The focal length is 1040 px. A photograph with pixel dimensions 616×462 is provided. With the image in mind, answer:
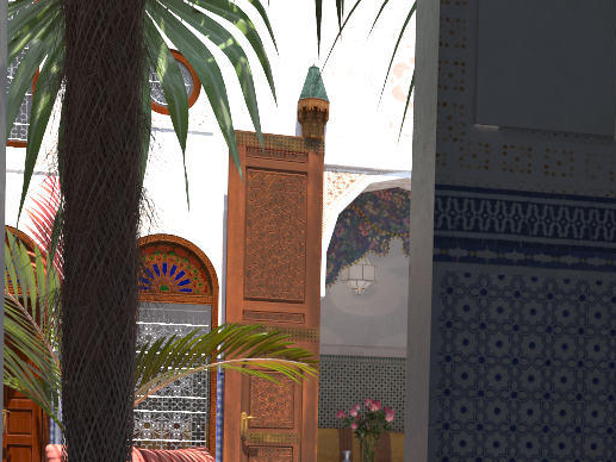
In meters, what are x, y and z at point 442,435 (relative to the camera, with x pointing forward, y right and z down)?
(1.74, 0.23, 0.34)

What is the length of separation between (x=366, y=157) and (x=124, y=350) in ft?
15.4

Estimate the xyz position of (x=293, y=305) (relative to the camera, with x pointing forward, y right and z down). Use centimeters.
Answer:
(636, -9, 44)

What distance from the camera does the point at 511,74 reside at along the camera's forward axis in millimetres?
1869

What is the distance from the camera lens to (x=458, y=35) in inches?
73.7

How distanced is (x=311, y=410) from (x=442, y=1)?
15.2ft

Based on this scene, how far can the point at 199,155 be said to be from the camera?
6.51m

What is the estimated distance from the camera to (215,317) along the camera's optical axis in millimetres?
6346

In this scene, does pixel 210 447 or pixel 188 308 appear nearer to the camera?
pixel 210 447

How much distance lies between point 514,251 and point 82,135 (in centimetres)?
87

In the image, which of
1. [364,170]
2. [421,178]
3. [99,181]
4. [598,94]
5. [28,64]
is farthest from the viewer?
[364,170]

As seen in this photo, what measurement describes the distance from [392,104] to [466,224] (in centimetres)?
500

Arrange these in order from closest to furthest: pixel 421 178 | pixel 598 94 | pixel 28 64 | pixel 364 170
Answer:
pixel 421 178
pixel 598 94
pixel 28 64
pixel 364 170

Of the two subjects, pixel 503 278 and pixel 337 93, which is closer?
pixel 503 278

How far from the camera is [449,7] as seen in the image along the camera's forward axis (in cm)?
188

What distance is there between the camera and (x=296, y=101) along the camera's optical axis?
666cm

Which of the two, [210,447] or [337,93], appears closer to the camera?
[210,447]

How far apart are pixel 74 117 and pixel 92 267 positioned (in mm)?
286

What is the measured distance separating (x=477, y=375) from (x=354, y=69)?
512 centimetres

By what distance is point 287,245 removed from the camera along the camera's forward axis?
6412mm

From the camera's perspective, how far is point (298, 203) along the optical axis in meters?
6.47

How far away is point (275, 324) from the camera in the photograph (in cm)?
630

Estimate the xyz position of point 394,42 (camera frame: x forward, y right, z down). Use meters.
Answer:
(6.83, 0.54, -1.13)
